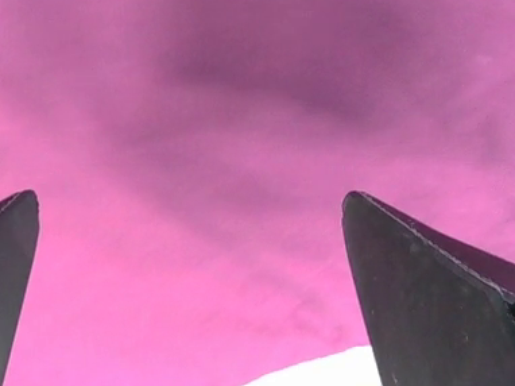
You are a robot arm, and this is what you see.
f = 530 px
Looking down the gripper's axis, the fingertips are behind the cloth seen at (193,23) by 4 cm.
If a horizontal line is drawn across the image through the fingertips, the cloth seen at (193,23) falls above it.
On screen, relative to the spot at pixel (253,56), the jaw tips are lower.
